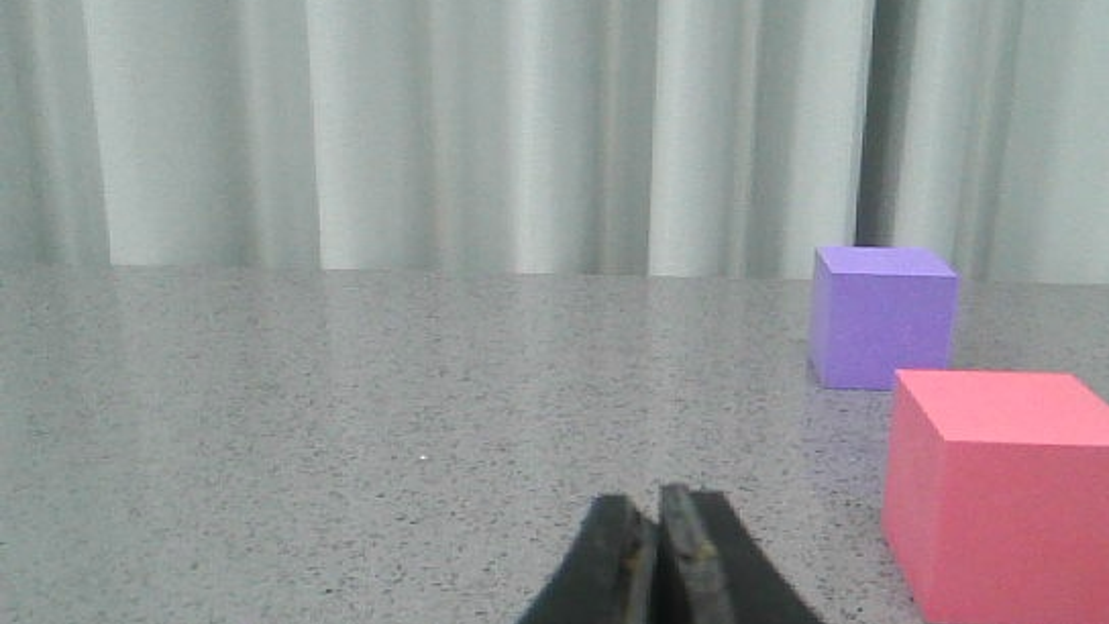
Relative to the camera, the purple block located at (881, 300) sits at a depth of 47.9 centimetres.
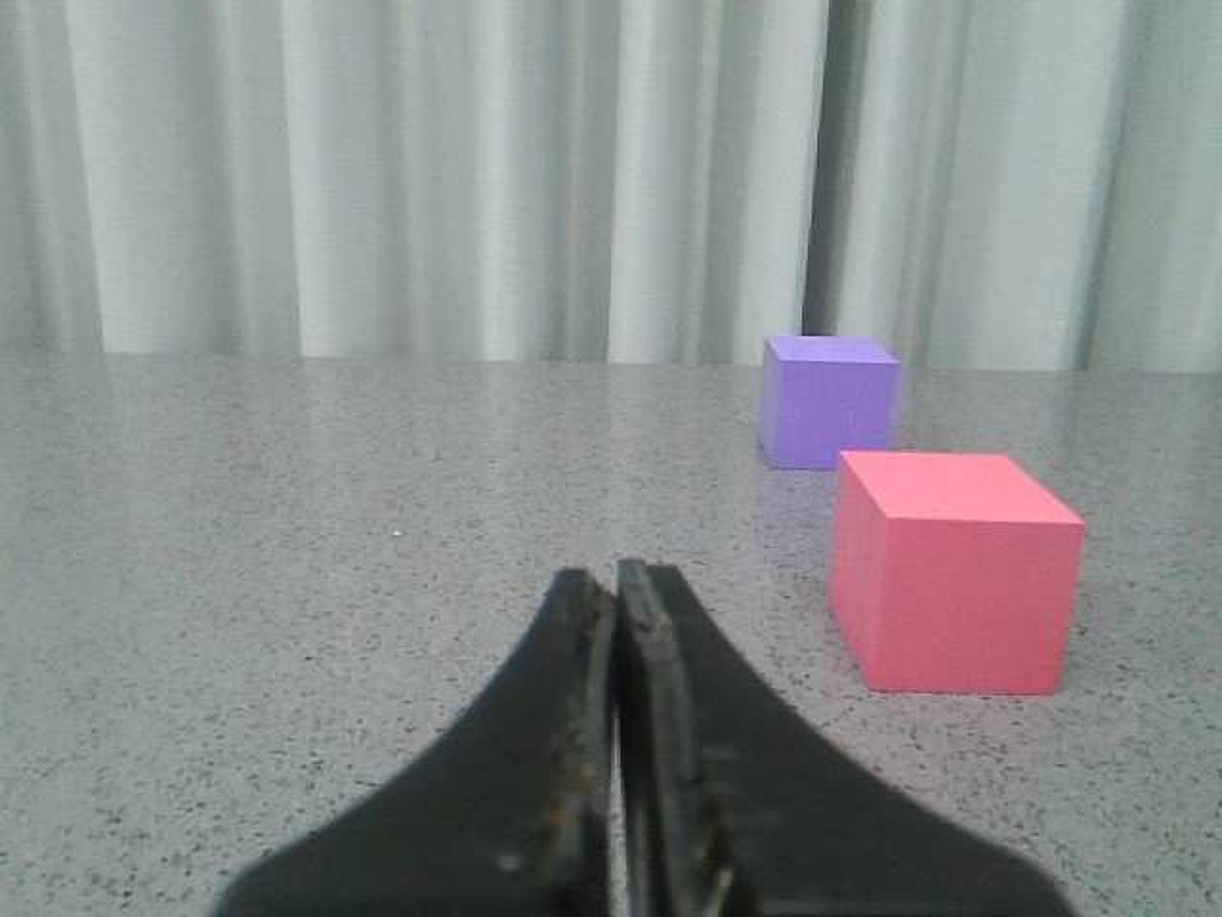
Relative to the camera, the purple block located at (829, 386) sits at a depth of 47.9 centimetres.
